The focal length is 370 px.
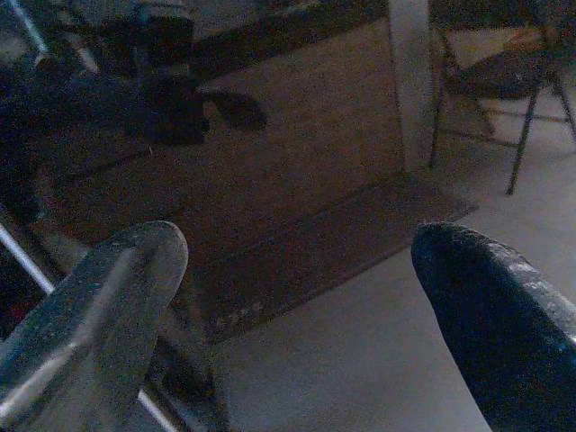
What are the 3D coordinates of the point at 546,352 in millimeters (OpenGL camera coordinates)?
(41, -22, -58)

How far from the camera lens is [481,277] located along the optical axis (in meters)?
0.071

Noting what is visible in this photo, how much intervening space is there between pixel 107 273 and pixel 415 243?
0.258ft

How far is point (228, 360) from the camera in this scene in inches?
33.85

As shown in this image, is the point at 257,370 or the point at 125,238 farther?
the point at 257,370

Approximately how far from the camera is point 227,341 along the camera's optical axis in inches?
34.70

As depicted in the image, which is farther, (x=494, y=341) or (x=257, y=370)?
(x=257, y=370)

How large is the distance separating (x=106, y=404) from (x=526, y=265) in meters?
0.082

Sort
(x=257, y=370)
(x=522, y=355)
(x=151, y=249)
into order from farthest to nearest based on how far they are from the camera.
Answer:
(x=257, y=370) → (x=151, y=249) → (x=522, y=355)

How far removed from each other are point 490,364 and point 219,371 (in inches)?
34.50

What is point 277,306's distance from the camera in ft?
3.012

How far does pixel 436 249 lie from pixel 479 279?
19 millimetres

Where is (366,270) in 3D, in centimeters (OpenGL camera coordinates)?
(19.9, -14.8, -92.8)

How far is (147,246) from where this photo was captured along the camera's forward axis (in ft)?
0.271

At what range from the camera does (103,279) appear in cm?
6.9

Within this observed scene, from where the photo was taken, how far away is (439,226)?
0.096 m

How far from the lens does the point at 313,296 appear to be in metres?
0.913
